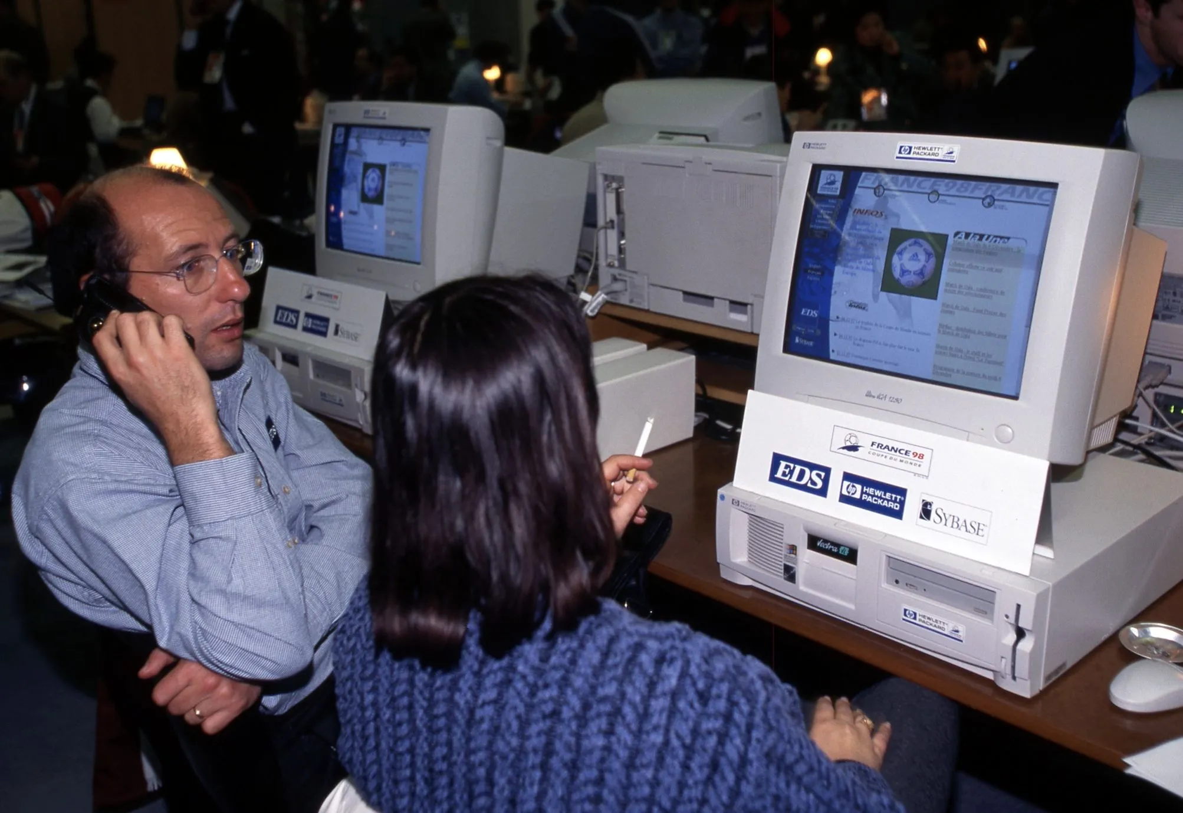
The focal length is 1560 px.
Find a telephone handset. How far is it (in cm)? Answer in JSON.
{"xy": [103, 308], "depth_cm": 170.8}
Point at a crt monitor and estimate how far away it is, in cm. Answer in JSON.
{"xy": [962, 289], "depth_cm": 166.6}
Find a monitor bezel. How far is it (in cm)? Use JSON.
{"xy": [1054, 320], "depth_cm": 159.0}
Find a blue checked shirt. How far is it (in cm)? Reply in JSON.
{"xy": [200, 525], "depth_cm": 159.8}
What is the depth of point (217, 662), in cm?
160.7
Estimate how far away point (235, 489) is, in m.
1.61
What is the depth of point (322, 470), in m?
1.96
